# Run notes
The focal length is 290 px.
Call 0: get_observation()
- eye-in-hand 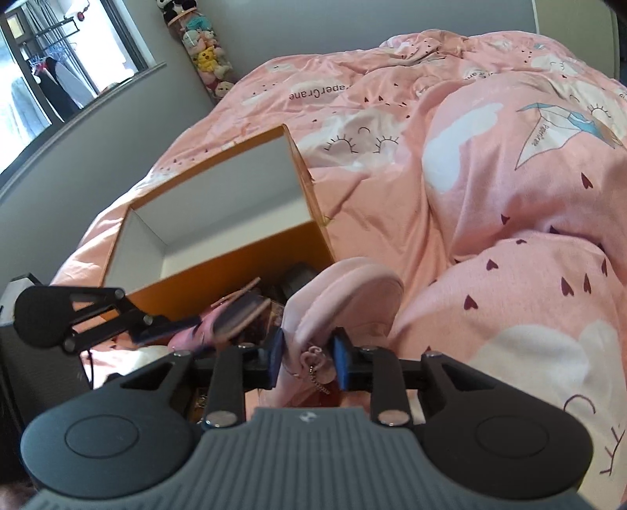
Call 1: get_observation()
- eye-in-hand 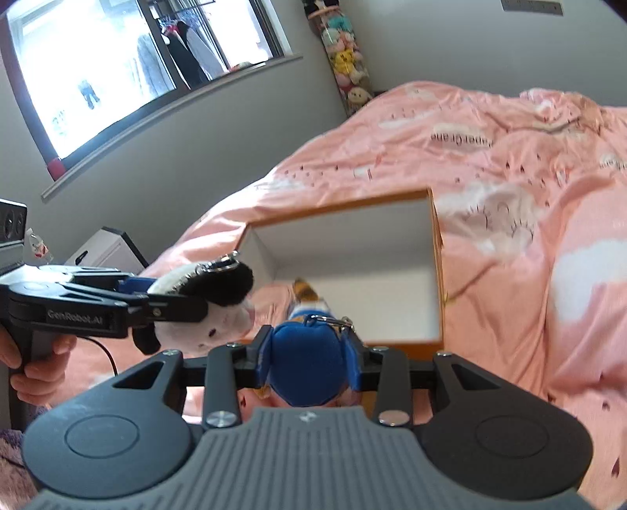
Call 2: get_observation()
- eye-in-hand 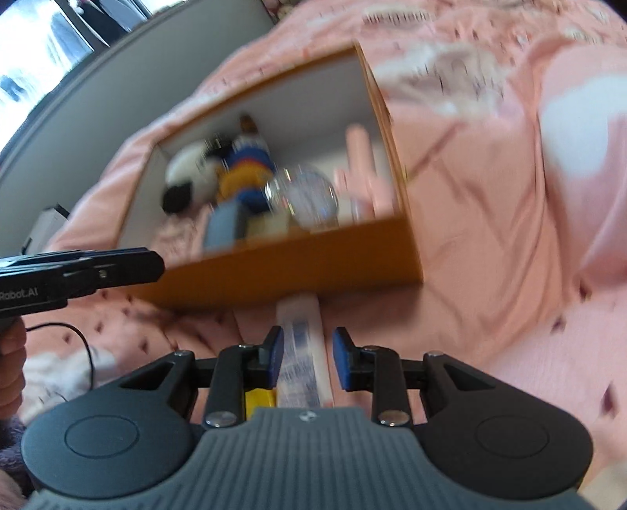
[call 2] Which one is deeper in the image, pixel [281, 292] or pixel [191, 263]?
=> Pixel [281, 292]
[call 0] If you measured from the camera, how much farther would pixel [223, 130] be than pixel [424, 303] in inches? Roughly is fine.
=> 22 in
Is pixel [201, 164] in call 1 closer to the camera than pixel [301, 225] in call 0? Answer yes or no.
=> No
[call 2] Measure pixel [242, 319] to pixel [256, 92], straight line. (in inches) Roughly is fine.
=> 10 in
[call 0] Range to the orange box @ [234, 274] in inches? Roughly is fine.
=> 11 in
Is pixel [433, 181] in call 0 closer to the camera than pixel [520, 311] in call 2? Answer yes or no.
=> No
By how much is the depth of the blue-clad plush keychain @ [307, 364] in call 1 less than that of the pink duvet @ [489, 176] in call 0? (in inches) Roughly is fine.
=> 4 in
